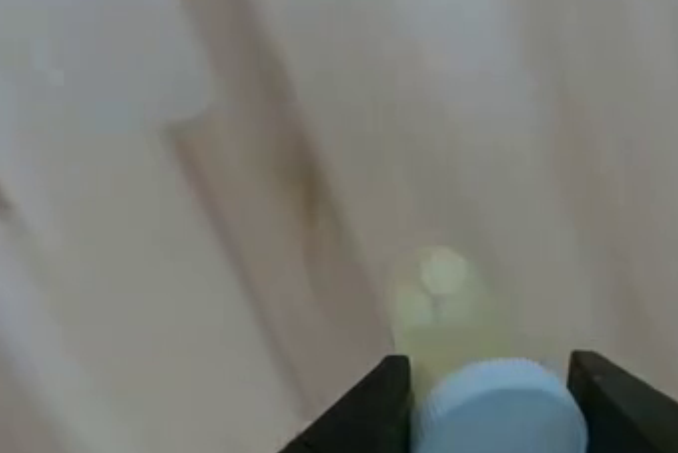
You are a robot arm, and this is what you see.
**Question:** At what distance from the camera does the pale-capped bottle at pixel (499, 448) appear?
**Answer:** The pale-capped bottle at pixel (499, 448) sits 9.1 centimetres from the camera.

